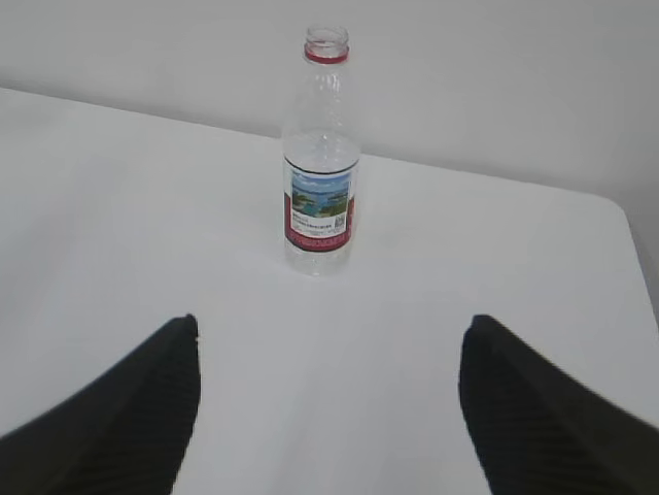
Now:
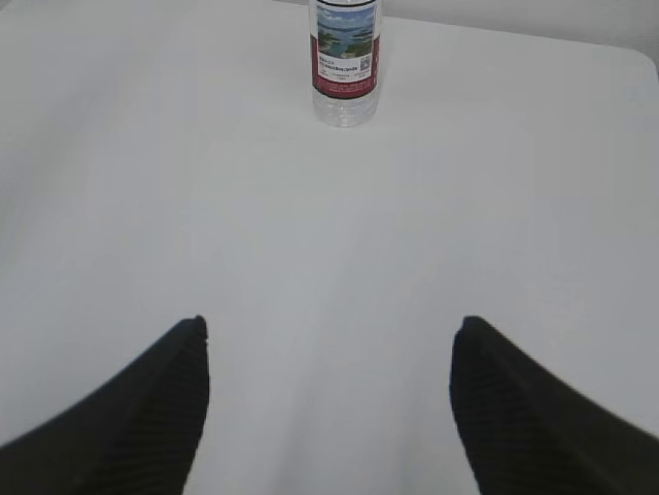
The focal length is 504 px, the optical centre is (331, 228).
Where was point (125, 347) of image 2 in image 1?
out of view
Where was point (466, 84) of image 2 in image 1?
[441, 229]
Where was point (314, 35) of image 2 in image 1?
[288, 194]
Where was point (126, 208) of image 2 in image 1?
[74, 379]
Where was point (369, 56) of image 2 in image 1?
[343, 214]
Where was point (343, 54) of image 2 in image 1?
[317, 213]
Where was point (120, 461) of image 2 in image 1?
on the gripper
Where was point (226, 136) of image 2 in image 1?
[191, 287]
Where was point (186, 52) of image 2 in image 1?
[156, 188]
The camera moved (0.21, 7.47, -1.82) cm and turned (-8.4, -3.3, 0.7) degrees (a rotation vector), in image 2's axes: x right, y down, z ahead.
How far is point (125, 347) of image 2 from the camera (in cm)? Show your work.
Same point in image 1: out of view, so can't triangulate
Estimated depth ≈ 35.3 cm
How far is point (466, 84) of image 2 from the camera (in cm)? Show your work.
Same point in image 1: (441, 229)
Lens distortion: small
Without the rotation = (441, 229) rotated by (8.4, 3.3, -0.7) degrees = (473, 152)
Shift in y = 152 − 84 = 68 px
Pixels from centre = 152 − 228 = -76 px
Depth = (focal length × move down − pixels from centre × move ahead) / shift = (504 × 7.47 − (-76) × (-1.82)) / 68 = (3764.88 − 138.32) / 68 = 3626.56 / 68 = 53.3 cm
